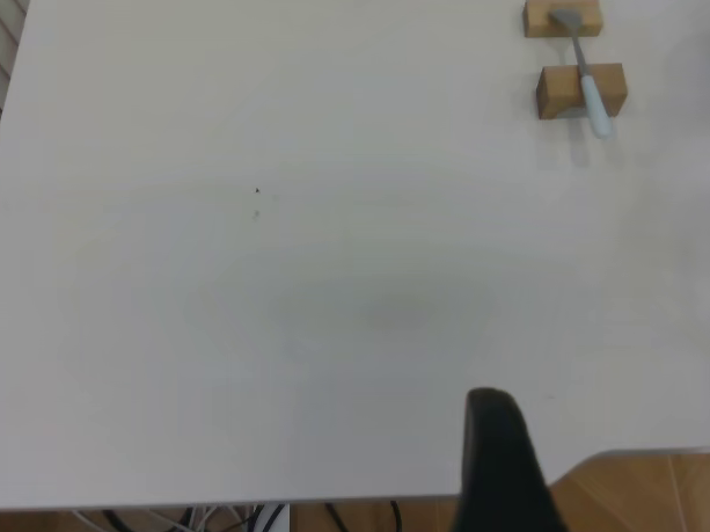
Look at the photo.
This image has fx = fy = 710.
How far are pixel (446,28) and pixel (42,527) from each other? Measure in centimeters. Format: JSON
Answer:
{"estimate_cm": 112.5}
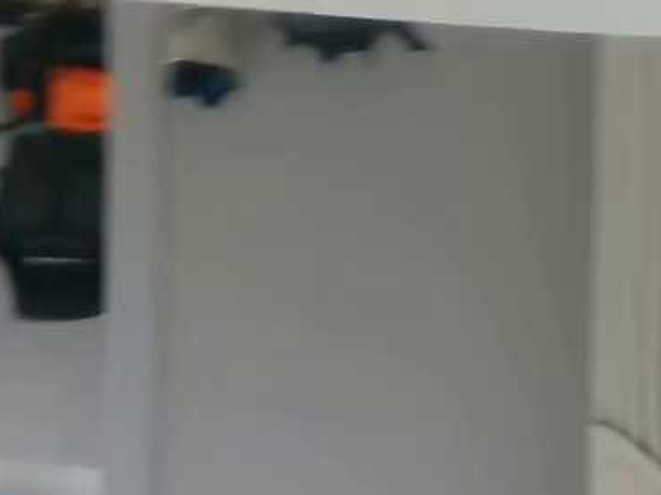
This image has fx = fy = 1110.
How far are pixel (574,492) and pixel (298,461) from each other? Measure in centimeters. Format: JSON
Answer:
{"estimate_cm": 37.9}
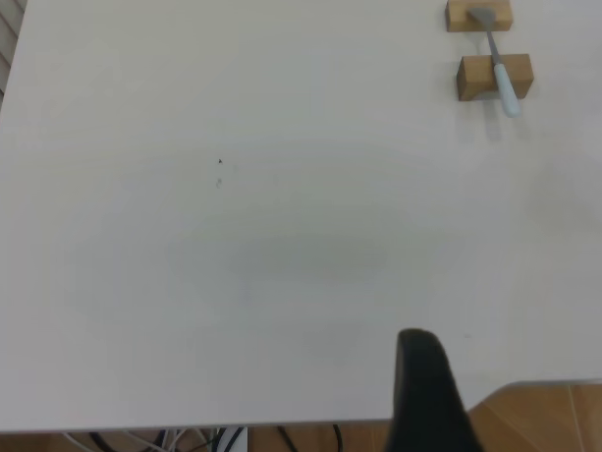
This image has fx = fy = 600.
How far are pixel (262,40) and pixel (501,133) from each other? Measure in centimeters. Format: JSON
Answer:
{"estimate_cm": 25.0}
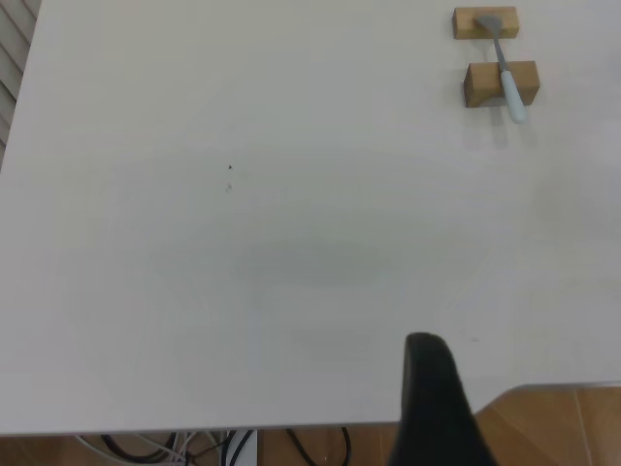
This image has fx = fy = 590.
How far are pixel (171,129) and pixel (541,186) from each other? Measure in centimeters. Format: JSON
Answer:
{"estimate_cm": 34.3}
